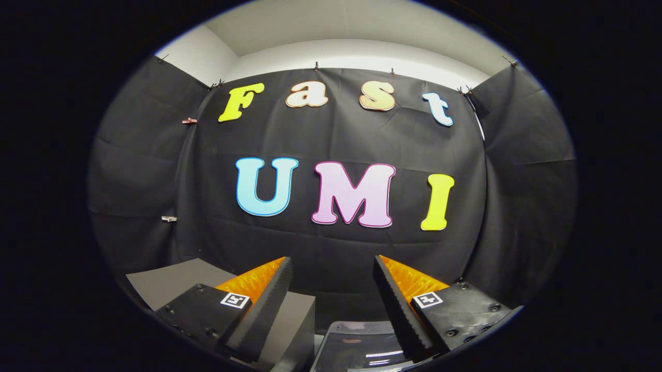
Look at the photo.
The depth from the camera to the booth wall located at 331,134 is 77.6 cm.
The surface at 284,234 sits 75.9 cm from the camera.
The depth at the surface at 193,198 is 75.5 cm.
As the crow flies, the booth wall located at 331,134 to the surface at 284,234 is 59.7 cm.
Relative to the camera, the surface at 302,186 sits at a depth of 77.1 cm.
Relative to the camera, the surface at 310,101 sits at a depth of 78.6 cm.
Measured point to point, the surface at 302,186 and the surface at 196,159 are 72.5 cm apart.
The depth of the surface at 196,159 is 75.8 cm.
